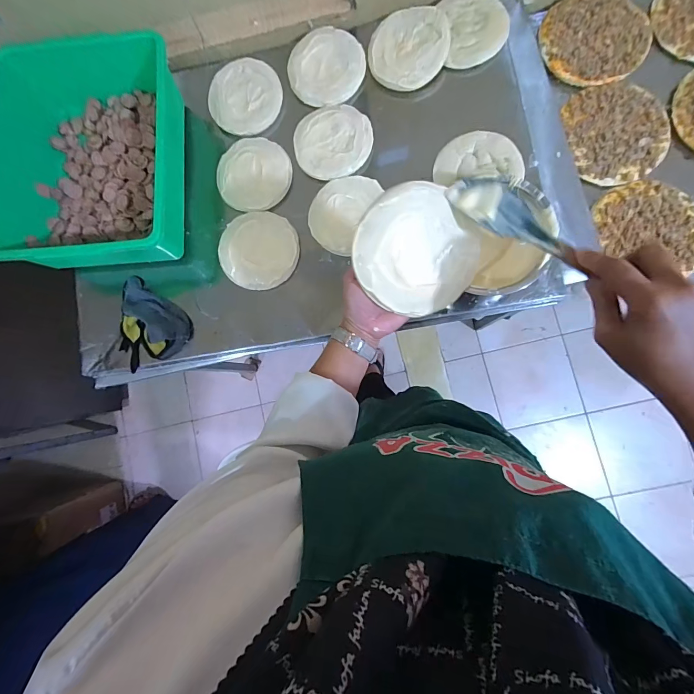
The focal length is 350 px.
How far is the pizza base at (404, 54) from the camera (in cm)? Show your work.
Edges: (410, 7), (409, 92)
True size ≈ 16.0 cm
Apparent size = √((410 - 409)² + (92 - 7)²) = 85 px
Depth = focal length · true size / apparent size = 350 · 16.0 / 85 = 65.9 cm
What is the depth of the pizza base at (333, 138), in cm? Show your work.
Edges: (293, 143), (373, 143)
True size ≈ 15.5 cm
Apparent size = 373 - 293 = 80 px
Depth = focal length · true size / apparent size = 350 · 15.5 / 80 = 67.8 cm
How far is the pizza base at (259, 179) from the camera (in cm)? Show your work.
Edges: (216, 174), (292, 174)
True size ≈ 14.8 cm
Apparent size = 292 - 216 = 76 px
Depth = focal length · true size / apparent size = 350 · 14.8 / 76 = 68.2 cm
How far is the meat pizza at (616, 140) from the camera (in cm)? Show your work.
Edges: (568, 146), (669, 118)
True size ≈ 20.3 cm
Apparent size = √((669 - 568)² + (146 - 118)²) = 105 px
Depth = focal length · true size / apparent size = 350 · 20.3 / 105 = 67.7 cm
